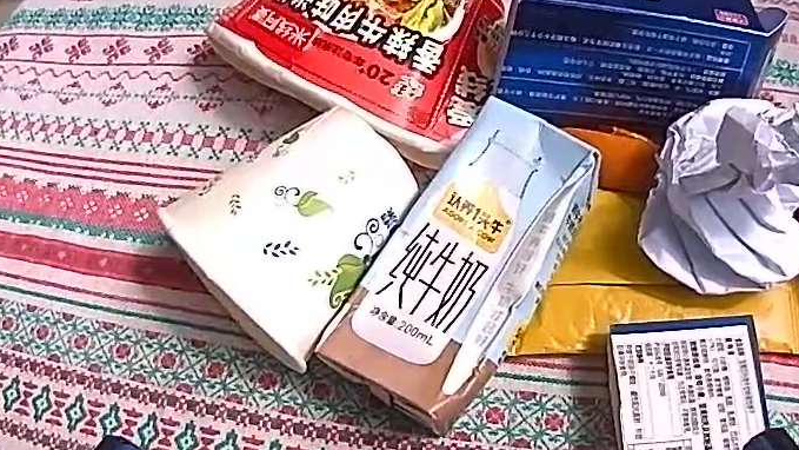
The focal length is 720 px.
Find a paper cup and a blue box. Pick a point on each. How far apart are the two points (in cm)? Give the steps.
Paper cup: at (290, 223), depth ≈ 24.6 cm
Blue box: at (631, 40), depth ≈ 27.3 cm
Offset across the image ≈ 14.7 cm
Depth offset = 27.3 − 24.6 = 2.7 cm
Straight-line distance = √(offset across the image² + depth offset²) = √(14.7² + 2.7²) = 14.9 cm
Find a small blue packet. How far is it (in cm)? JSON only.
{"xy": [690, 447], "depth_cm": 23.3}
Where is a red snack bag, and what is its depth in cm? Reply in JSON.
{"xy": [372, 34], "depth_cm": 29.4}
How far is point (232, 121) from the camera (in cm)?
33.0
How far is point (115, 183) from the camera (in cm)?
31.9
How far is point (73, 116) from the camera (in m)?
0.34
